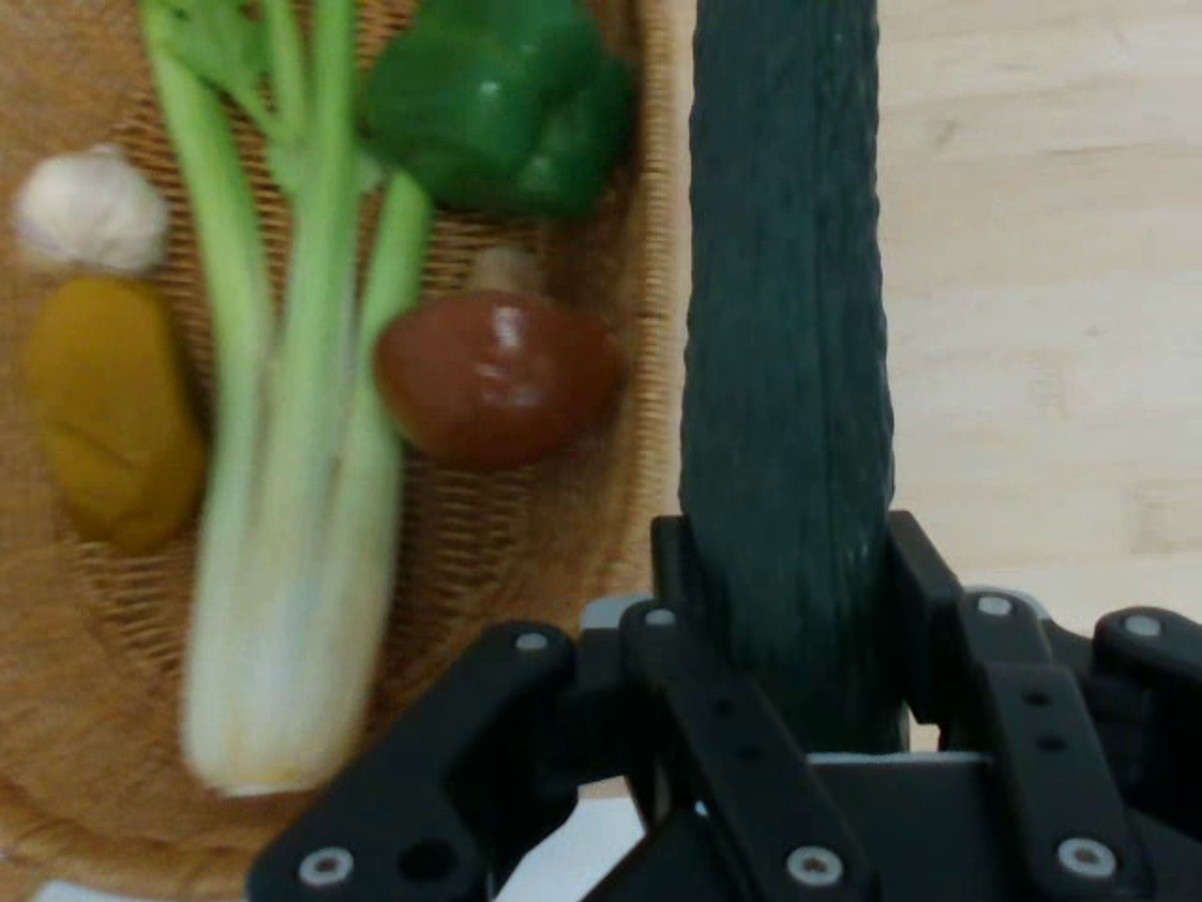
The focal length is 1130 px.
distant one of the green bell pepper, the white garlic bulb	white garlic bulb
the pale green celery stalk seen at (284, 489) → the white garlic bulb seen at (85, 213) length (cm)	12
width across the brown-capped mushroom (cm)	8
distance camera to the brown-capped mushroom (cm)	33
